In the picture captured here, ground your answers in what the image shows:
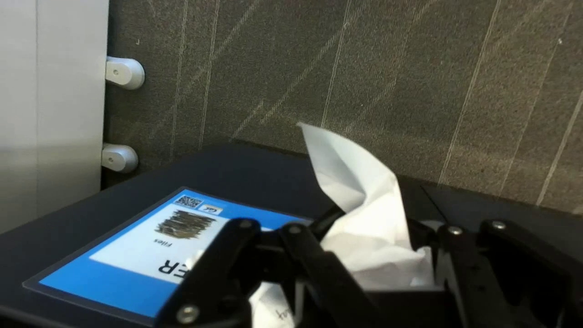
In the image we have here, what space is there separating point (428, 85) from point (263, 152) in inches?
15.95

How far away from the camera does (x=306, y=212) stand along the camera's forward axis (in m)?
0.452

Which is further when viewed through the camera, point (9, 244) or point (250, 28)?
point (250, 28)

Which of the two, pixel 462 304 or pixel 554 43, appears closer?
pixel 462 304

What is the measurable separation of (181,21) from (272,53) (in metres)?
0.239

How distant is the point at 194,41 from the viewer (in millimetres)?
826

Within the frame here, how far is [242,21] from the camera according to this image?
79.6 centimetres

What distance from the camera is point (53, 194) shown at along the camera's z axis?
0.777m

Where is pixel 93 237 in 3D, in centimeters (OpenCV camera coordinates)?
(-17.7, 6.4, 29.7)

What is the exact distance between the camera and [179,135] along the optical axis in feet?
2.921

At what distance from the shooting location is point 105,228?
0.314 meters

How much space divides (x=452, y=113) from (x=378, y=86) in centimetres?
18.0

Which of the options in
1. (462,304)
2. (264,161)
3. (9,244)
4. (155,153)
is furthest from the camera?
(155,153)

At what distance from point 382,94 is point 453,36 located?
0.190 metres

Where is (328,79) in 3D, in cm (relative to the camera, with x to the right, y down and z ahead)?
(8.4, -20.5, 79.4)

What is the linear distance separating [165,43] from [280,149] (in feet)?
1.288

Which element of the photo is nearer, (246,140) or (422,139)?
(422,139)

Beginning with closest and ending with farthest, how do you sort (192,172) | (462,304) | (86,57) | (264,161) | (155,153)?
(462,304) → (192,172) → (264,161) → (86,57) → (155,153)

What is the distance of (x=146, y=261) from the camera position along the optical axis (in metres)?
0.279

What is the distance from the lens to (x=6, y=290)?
0.222m

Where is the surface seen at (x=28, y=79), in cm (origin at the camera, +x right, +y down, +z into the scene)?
(-51.2, -16.7, 64.8)

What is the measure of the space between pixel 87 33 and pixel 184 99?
0.823 ft

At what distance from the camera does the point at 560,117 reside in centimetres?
73.6
